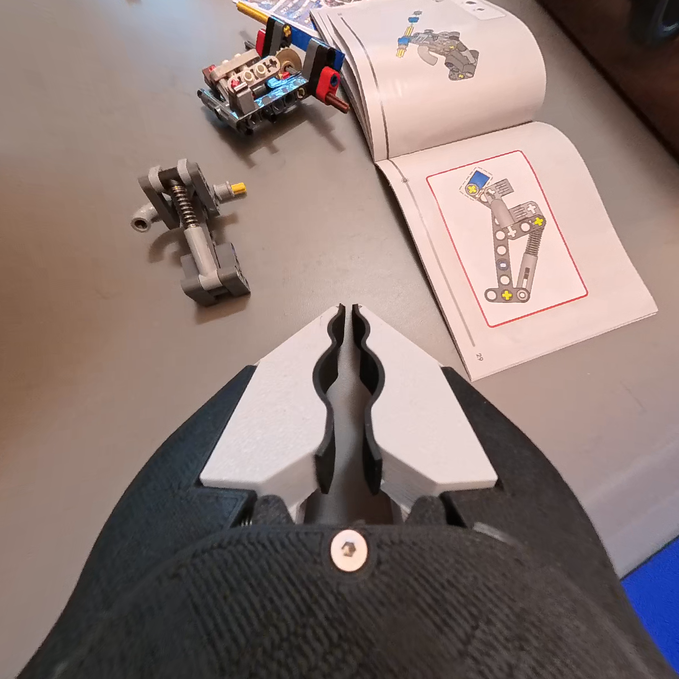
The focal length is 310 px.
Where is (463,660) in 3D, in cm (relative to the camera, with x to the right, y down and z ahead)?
(1.6, 4.1, 3.9)

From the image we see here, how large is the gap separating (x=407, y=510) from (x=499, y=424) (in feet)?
0.099

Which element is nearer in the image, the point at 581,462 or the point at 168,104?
the point at 581,462

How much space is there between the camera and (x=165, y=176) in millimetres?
131

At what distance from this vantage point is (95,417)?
0.145 m

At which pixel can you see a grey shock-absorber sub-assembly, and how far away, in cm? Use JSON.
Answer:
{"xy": [194, 227], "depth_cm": 13.6}

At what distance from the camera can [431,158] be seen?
0.555 feet

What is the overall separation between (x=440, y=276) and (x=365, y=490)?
0.354 feet

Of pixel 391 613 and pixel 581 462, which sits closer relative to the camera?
pixel 391 613

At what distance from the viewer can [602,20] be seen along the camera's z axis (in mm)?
179

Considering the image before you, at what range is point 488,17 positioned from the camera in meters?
0.181

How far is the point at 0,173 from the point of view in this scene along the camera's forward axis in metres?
0.181

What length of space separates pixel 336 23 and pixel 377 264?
16.9 cm

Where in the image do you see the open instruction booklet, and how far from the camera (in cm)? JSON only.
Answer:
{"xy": [498, 223], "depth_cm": 15.9}

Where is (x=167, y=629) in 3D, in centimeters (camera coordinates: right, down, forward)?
(-2.3, 3.9, 4.3)

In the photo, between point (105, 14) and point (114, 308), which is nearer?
point (114, 308)

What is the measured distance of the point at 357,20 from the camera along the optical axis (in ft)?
0.645

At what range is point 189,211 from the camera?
13.5 centimetres

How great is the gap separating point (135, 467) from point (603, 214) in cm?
26.1
